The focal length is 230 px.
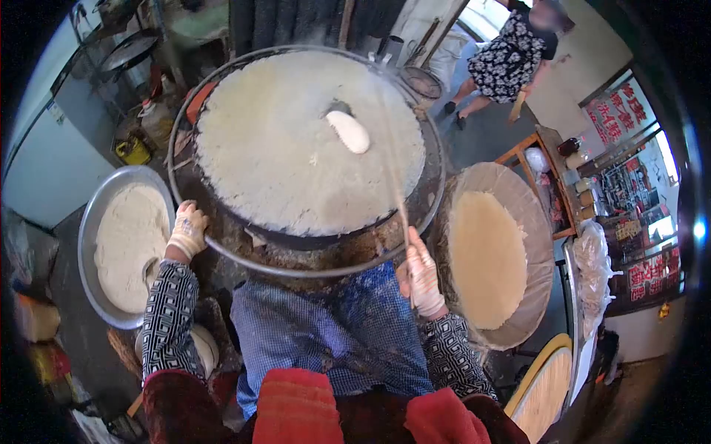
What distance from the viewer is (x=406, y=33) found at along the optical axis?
3.219 feet

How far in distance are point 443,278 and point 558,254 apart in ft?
2.72

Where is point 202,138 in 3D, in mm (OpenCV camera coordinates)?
(-359, -200, 447)

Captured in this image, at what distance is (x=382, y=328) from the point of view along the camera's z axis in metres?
0.48

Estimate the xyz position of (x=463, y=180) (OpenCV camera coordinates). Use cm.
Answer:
(40.5, -14.0, 72.1)

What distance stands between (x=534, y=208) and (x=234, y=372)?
1526mm

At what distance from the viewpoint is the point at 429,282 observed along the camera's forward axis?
387 millimetres

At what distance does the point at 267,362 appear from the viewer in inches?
16.15

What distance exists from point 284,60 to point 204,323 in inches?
36.69

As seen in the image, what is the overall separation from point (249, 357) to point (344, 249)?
627mm

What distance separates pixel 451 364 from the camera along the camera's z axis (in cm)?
32.9

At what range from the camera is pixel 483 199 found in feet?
2.88

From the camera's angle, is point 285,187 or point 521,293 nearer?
point 285,187

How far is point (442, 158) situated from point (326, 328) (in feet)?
1.96

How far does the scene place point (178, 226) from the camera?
39.1 cm

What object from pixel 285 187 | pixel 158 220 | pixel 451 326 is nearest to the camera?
pixel 451 326

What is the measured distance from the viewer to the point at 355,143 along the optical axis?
0.53m

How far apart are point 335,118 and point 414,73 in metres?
0.83

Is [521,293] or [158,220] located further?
[521,293]

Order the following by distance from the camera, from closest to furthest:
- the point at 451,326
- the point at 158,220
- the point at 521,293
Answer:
the point at 451,326 < the point at 158,220 < the point at 521,293

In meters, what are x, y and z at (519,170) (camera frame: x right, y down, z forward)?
(1.208, -0.353, 1.247)

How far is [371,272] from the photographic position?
22.93 inches
